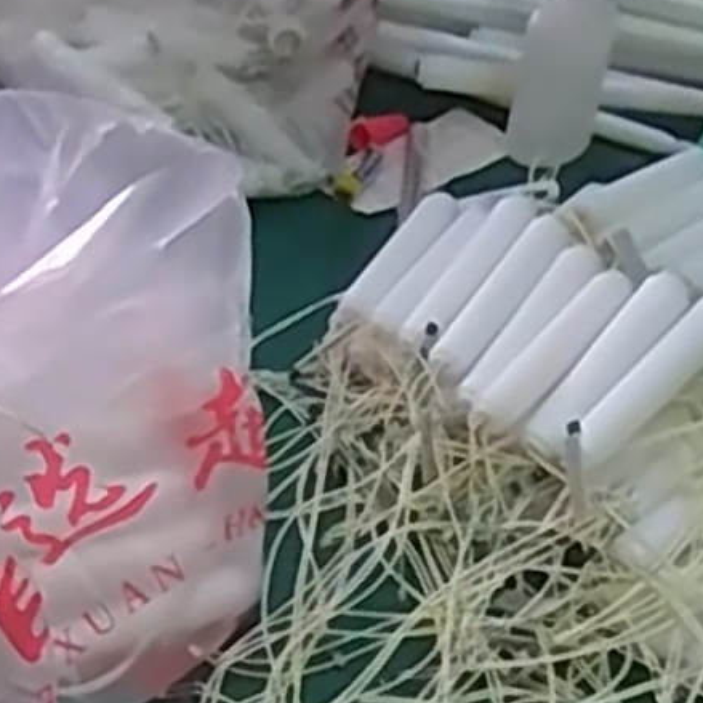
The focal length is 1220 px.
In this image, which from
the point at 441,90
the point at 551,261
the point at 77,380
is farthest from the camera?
the point at 441,90

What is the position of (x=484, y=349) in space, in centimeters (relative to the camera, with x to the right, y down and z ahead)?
(5.4, 0.0, 52.1)

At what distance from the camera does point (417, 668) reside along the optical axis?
1.440 feet

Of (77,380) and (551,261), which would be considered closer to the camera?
(77,380)

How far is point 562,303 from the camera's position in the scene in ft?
1.73

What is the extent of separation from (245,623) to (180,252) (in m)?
0.14

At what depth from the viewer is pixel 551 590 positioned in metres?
0.46

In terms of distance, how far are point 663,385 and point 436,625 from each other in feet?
0.43

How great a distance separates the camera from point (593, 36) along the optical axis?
733mm

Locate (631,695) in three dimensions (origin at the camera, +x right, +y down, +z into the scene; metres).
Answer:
(0.099, 0.122, 0.437)

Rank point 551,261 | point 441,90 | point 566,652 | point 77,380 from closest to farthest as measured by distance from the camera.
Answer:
point 77,380 < point 566,652 < point 551,261 < point 441,90

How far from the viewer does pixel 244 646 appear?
1.463ft

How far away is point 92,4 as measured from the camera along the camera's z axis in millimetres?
680

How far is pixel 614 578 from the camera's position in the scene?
461mm

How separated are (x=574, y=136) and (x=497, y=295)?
0.844ft

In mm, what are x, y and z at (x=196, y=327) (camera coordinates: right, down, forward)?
(-55, -8, 426)

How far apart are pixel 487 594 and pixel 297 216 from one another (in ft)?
0.99

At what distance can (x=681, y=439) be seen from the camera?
488mm

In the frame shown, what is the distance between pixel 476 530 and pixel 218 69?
0.33 m

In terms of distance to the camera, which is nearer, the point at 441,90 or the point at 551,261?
the point at 551,261

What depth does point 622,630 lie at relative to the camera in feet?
1.47

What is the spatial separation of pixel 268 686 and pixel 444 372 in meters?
0.16

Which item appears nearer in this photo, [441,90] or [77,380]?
[77,380]
